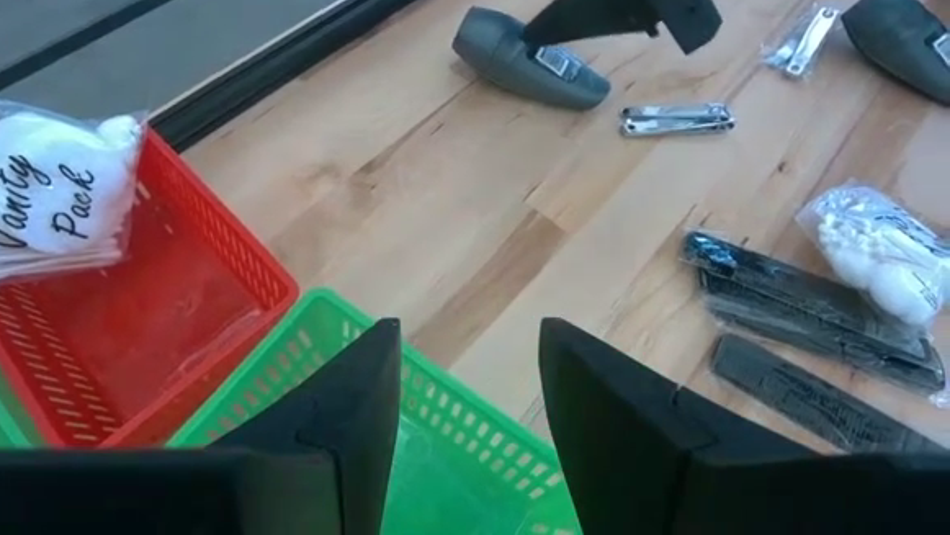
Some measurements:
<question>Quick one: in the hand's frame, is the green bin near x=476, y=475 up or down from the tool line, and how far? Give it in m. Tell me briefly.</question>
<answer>You'd move 0.132 metres down.</answer>
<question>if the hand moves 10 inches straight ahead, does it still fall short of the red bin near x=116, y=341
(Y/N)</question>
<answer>N</answer>
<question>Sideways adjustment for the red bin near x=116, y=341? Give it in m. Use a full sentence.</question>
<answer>The lateral move that lines the hand up with the red bin near x=116, y=341 is 0.178 metres left.</answer>
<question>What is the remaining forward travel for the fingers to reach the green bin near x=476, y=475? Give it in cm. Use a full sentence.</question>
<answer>The fingertips would come level with the green bin near x=476, y=475 after a forward move of 10.2 centimetres.</answer>
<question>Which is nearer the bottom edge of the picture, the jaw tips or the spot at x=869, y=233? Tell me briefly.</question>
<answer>The jaw tips are nearer the bottom of the picture than the spot at x=869, y=233.</answer>
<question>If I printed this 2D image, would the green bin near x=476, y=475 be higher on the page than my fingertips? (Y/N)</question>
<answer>N.</answer>
